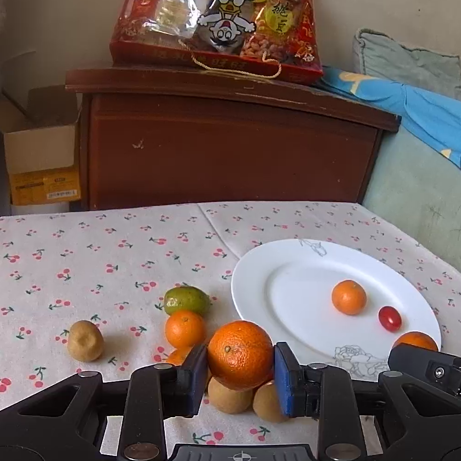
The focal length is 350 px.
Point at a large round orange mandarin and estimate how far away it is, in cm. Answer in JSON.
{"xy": [240, 354], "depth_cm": 14.2}
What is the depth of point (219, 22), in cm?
48.7
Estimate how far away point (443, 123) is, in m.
0.406
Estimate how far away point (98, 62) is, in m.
0.630
